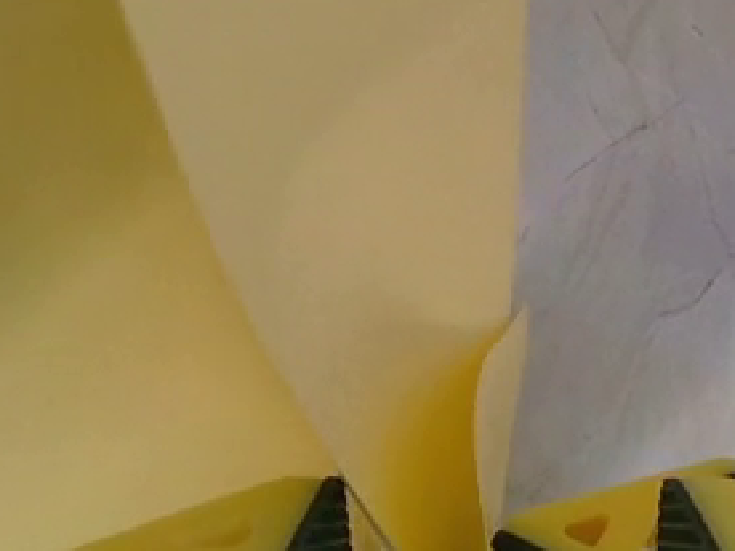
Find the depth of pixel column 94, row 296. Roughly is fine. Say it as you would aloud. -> Five inches.
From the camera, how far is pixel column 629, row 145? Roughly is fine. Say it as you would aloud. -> Seven inches.
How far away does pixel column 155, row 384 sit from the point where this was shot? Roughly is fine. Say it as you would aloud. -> Five inches.
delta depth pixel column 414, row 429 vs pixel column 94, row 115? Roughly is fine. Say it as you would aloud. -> Two inches.
